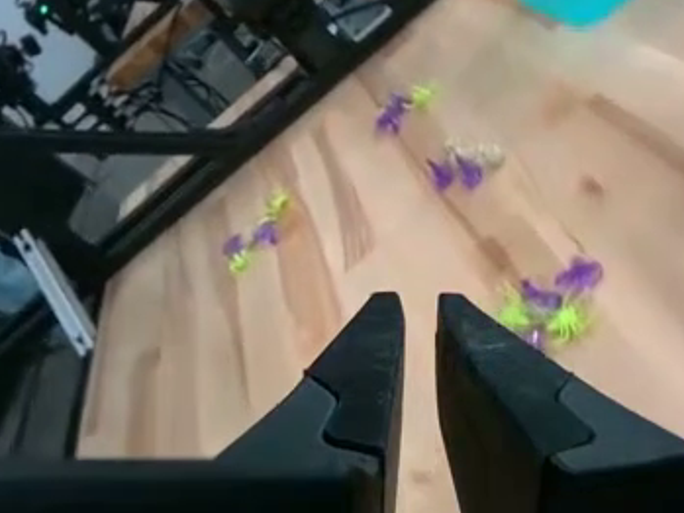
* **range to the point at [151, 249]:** 730 mm
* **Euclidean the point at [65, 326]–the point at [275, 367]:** 335 mm
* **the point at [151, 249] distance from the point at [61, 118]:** 1384 mm
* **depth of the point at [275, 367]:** 443 mm
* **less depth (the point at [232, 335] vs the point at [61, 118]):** the point at [232, 335]
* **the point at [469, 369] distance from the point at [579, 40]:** 430 mm
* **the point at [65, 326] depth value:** 675 mm
